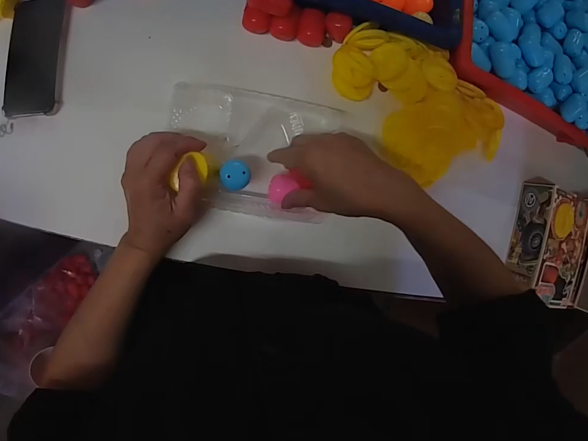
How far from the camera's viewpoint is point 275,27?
0.373 m

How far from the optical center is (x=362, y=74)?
1.295 ft

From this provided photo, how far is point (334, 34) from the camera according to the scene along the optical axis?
385mm

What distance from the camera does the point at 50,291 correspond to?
90.0 cm

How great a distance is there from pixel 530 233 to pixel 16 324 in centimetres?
125.6

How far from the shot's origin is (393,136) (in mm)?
428

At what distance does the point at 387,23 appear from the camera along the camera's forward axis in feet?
1.212

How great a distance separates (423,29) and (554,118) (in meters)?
0.249

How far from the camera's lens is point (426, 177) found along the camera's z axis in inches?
17.31

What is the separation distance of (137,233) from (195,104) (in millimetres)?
150

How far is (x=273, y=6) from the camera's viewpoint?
1.101ft

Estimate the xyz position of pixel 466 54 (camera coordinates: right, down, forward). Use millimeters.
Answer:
(208, -194, 374)

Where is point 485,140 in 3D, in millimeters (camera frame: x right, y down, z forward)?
(270, -109, 461)

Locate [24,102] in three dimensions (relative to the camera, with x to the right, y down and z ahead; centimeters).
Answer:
(-30.3, -13.0, 31.9)

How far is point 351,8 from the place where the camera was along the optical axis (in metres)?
0.363

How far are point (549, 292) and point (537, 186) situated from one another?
0.162 meters
